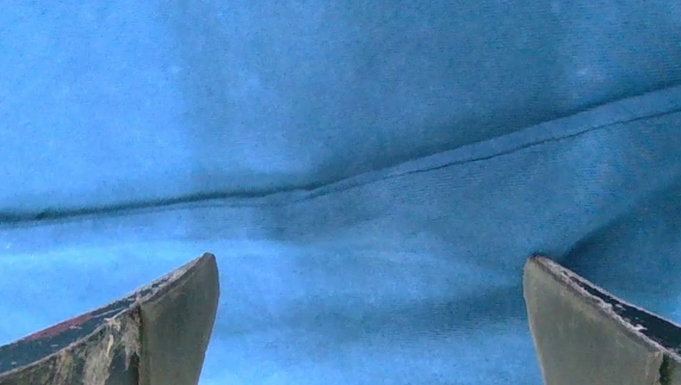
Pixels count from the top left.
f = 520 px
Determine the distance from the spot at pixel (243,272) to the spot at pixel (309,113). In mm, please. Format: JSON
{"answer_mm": 67}

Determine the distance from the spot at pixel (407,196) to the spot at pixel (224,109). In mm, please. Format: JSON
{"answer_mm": 67}

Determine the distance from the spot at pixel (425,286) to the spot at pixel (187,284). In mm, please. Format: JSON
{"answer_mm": 74}

